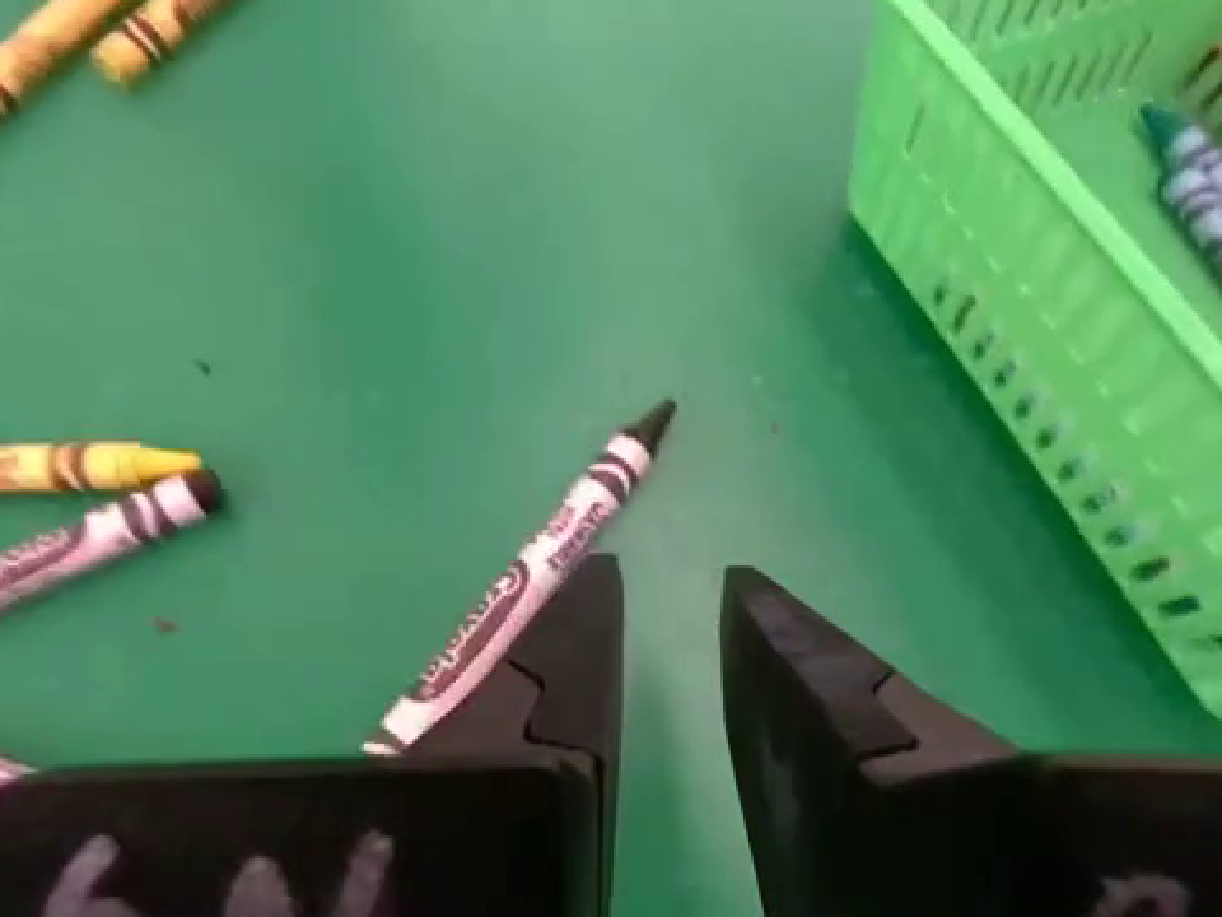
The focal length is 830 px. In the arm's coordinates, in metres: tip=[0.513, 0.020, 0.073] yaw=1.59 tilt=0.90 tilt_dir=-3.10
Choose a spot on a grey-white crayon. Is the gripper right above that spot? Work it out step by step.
Grey-white crayon: pixel (533, 566)
Going straight down, the gripper lands at: (660, 691)
Gap right in the picture ≈ -0.023 m
Gap up in the picture ≈ 0.019 m
Picture right, in the arm's axes = (cos(yaw), sin(yaw)) = (cos(1.59), sin(1.59)) = (-0.019, 1.000)
Picture up, in the arm's axes = (-sin(yaw), cos(yaw)) = (-1.000, -0.019)
Move = gap right · picture right + gap up · picture up = -0.023 · (-0.019, 1.000) + 0.019 · (-1.000, -0.019) = (-0.019, -0.023) m
Goal = tip + move = (0.513, 0.020) + (-0.019, -0.023) = (0.494, -0.003) m
Distance to move = √((-0.019)² + (-0.023)²) = 0.030 m
Lined up (within 0.02 m)? 0.030 ≥ 0.02, so no
